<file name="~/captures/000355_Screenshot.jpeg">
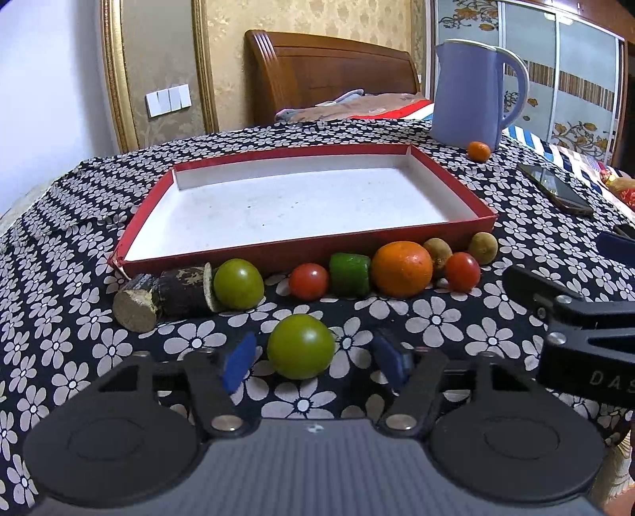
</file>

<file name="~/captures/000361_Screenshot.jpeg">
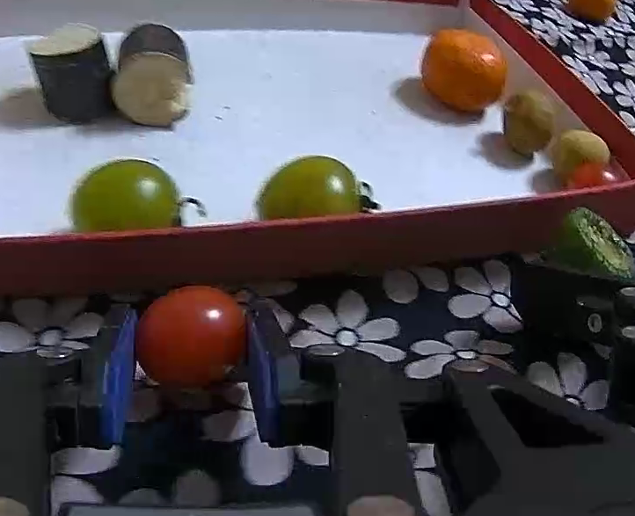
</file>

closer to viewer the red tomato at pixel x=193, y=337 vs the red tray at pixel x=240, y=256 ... The red tomato.
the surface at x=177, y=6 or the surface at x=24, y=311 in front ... The surface at x=24, y=311.
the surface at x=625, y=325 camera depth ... 15.5 cm.
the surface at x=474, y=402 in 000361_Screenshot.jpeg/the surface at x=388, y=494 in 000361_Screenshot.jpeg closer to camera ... The surface at x=388, y=494 in 000361_Screenshot.jpeg.
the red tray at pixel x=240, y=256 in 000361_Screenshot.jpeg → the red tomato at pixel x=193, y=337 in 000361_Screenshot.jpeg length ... 6.2 cm.
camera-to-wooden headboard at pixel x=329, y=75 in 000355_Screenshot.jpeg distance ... 138.2 cm.
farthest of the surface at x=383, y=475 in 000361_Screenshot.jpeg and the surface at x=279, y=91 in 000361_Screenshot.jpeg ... The surface at x=279, y=91 in 000361_Screenshot.jpeg.
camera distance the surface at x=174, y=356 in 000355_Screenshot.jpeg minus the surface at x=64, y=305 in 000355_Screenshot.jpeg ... -3.8 cm.
